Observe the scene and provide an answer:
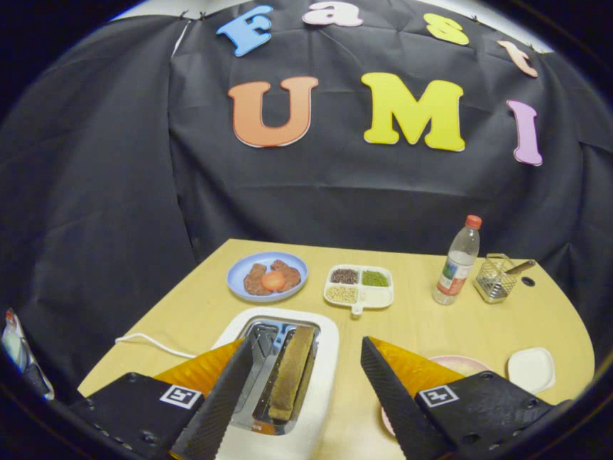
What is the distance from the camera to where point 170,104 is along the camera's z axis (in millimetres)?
642

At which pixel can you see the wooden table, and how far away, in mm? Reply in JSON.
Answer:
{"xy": [421, 321], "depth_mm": 395}

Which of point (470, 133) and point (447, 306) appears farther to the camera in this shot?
point (470, 133)

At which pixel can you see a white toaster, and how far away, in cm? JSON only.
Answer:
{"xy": [315, 380], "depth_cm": 15.1}

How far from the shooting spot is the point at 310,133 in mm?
713

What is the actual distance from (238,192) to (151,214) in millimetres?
346

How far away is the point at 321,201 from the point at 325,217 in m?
0.07

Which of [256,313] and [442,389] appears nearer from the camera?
[442,389]

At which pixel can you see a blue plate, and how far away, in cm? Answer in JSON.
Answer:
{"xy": [267, 276], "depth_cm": 53.7}

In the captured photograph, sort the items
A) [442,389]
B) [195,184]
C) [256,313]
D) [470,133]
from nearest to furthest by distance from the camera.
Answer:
[442,389] < [256,313] < [470,133] < [195,184]

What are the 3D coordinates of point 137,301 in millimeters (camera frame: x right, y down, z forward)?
(-625, 285, 624)

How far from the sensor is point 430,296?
1.557ft

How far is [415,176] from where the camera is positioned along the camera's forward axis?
27.45 inches

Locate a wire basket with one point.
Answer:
(498, 276)

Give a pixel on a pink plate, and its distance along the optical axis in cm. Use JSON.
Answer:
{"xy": [464, 365], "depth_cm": 24.0}

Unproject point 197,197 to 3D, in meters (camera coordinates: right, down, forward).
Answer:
(-0.436, -0.154, 0.832)

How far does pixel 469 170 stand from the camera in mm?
633

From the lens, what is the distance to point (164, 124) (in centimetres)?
65.7

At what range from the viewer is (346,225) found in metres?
0.81

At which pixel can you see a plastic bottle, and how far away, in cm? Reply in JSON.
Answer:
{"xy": [457, 261], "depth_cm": 39.0}

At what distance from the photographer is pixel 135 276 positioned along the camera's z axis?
0.63m

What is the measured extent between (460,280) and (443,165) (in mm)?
485

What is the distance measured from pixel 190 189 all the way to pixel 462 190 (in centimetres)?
103.1
